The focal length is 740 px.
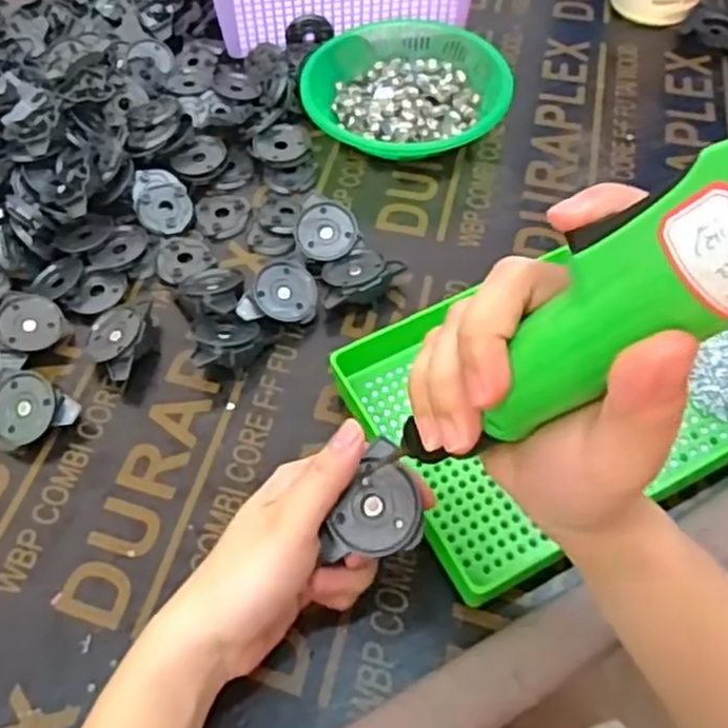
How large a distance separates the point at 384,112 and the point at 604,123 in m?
0.177

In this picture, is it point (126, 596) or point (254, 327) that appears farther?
point (254, 327)

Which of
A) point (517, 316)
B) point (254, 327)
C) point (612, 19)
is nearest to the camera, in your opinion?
point (517, 316)

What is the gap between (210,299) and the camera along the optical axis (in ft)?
1.544

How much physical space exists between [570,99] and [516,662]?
1.443ft

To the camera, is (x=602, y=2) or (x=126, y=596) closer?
(x=126, y=596)

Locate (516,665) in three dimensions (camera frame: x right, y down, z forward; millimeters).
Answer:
(68, 135, 382)

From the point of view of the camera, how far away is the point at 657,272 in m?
0.209

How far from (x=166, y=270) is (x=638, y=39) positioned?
474mm

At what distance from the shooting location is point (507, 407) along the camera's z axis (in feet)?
0.845

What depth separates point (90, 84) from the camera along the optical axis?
0.548m

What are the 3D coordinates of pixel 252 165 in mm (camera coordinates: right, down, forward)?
(-90, -160, 573)

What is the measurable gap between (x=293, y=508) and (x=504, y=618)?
0.133m

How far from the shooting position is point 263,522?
0.334m

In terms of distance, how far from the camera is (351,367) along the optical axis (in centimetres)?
42.9

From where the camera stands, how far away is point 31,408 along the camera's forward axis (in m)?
0.444

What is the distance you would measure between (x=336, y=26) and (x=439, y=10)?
9.3 cm

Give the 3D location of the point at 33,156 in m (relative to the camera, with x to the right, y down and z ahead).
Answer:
(-0.240, -0.150, 0.500)

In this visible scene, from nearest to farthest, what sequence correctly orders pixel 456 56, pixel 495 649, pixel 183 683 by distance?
pixel 183 683 → pixel 495 649 → pixel 456 56

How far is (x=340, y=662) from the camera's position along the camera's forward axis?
1.287 ft

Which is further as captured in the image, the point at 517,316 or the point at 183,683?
the point at 183,683

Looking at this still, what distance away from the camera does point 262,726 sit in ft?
1.235

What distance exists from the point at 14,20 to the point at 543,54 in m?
0.502
